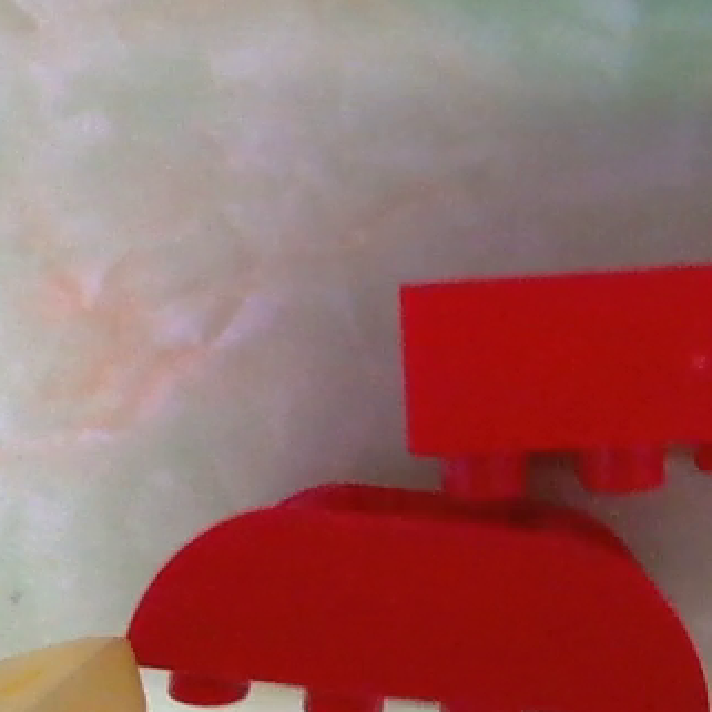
1. Tap the red half-round plastic brick at (413, 606) on its side farthest from the red oblong plastic brick at (702, 353). Does it scoot left or right as the camera sees it?
right
2. To blur out the red oblong plastic brick at (702, 353) for privacy, which half of the image can stay sharp, left or right?
left
